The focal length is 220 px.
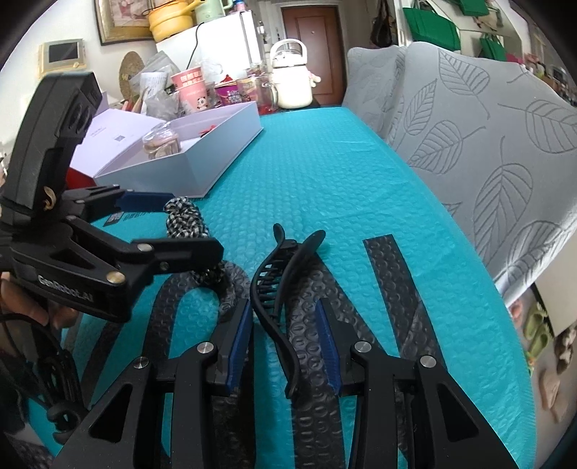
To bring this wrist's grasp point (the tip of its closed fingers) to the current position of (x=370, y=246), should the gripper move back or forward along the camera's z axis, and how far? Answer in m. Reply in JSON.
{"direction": "forward", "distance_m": 0.022}

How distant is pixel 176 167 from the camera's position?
0.210m

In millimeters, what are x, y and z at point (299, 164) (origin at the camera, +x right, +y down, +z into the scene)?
(18, -96, 248)

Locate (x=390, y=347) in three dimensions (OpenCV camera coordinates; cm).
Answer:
(5.7, 5.5, 10.1)

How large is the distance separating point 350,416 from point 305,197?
178 millimetres

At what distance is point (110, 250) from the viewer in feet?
0.250

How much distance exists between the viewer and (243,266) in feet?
0.521

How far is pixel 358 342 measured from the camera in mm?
75

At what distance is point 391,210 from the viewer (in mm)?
170

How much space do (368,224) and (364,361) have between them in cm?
12.1

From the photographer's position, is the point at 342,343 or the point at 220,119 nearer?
the point at 342,343

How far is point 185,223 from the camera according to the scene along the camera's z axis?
165mm

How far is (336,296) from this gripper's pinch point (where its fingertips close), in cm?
3.1

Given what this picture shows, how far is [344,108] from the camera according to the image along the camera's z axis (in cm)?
36.4

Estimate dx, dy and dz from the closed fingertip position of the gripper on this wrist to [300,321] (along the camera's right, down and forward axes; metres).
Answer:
(0.009, 0.007, -0.005)

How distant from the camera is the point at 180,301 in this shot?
14.5 centimetres

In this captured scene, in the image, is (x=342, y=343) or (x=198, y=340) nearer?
(x=342, y=343)

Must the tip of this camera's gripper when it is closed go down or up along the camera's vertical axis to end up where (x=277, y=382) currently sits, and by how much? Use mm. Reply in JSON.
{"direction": "down", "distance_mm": 35}

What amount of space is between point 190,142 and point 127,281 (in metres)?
0.419

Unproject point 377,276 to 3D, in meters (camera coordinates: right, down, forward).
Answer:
(0.060, 0.020, 0.134)

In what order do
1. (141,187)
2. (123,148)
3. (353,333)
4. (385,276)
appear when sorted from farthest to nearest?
1. (123,148)
2. (141,187)
3. (385,276)
4. (353,333)

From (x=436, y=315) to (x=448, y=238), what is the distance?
0.066m

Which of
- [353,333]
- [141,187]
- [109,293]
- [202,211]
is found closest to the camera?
[109,293]

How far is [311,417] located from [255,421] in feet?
0.093

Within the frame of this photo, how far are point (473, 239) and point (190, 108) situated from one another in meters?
0.661

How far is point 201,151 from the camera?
0.220 meters

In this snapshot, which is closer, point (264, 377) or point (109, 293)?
point (109, 293)
